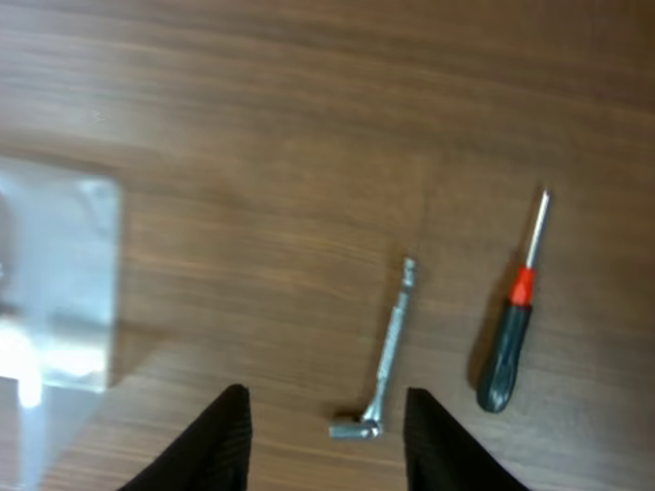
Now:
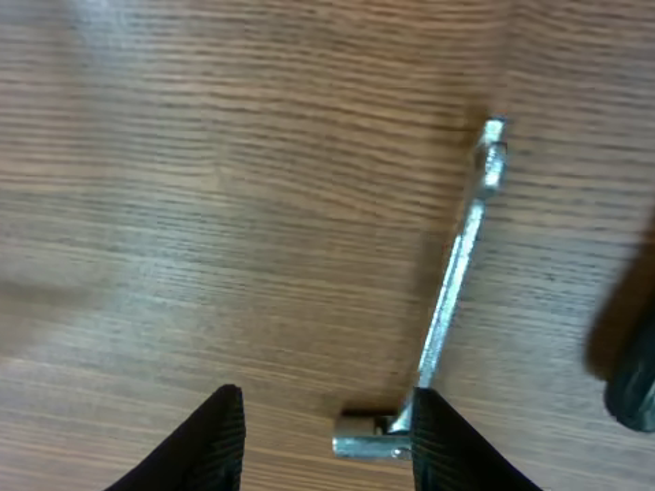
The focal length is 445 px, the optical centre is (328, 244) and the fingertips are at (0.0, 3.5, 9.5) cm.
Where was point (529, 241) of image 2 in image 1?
[432, 314]
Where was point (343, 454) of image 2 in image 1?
[336, 437]
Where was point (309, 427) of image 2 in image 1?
[316, 425]
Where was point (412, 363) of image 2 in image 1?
[375, 380]
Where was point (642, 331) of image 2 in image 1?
[487, 360]
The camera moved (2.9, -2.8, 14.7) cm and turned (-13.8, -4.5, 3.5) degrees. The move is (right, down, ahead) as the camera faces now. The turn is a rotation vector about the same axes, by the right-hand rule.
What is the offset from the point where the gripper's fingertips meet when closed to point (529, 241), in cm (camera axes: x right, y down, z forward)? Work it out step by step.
Same point in image 1: (432, 314)
Lens distortion: small
Without the rotation = (432, 314) rotated by (13.8, 4.5, -3.5) degrees = (470, 199)
Disparity in x = 470 - 529 = -59 px
Pixels from centre = 470 - 328 = 142 px
Depth = (focal length * move right - pixels from centre * move ahead) / disparity = (445 * 2.9 - 142 * 14.7) / (-59) = (1290.5 - 2087.4) / (-59) = -796.9 / (-59) = 13.5 cm
Right of the camera = (x - centre x) * depth / focal length = (529 - 328) * 13.5 / 445 = 6.1 cm
Down from the camera = (y - centre y) * depth / focal length = (241 - 244) * 13.5 / 445 = -0.1 cm
Offset = (right, down, depth) - fingertips = (6.1, -0.1, 13.5) - (0.0, 3.5, 9.5) = (6.1, -3.6, 4.0) cm
Would closing now pinch that exact spot? no
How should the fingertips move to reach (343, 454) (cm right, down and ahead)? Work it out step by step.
Same point in image 1: (336, 437)
Lens distortion: small
Without the rotation = (336, 437) rotated by (13.8, 4.5, -3.5) degrees = (377, 319)
Disparity in y = 319 - 454 = -135 px
Pixels from centre = 319 - 244 = 75 px
Depth = (focal length * move down - pixels from centre * move ahead) / disparity = (445 * (-2.8) - 75 * 14.7) / (-135) = (-1246 - 1102.5) / (-135) = -2348.5 / (-135) = 17.4 cm
Right of the camera = (x - centre x) * depth / focal length = (343 - 328) * 17.4 / 445 = 0.6 cm
Down from the camera = (y - centre y) * depth / focal length = (454 - 244) * 17.4 / 445 = 8.2 cm
Offset = (right, down, depth) - fingertips = (0.6, 8.2, 17.4) - (0.0, 3.5, 9.5) = (0.6, 4.7, 7.9) cm
Would closing now pinch that exact spot? no
